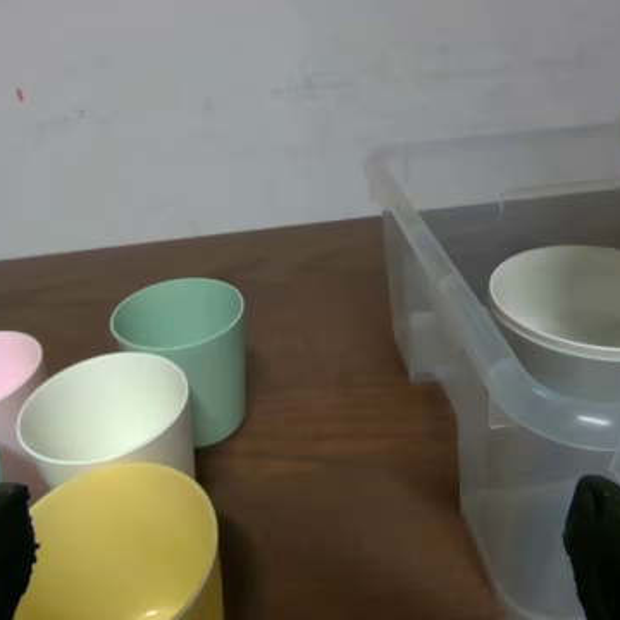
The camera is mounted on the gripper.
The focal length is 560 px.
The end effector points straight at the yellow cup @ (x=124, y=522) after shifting 2.6 inches to the left and 4.1 inches down.
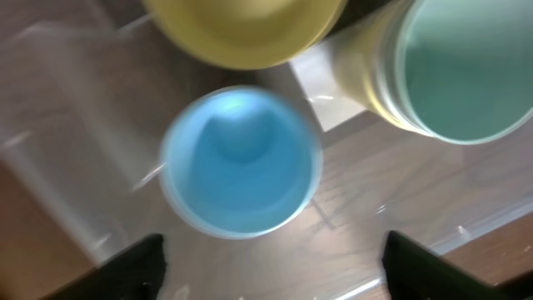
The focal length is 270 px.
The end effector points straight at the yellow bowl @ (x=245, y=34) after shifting 0.6 inches to the left and 2.4 inches up.
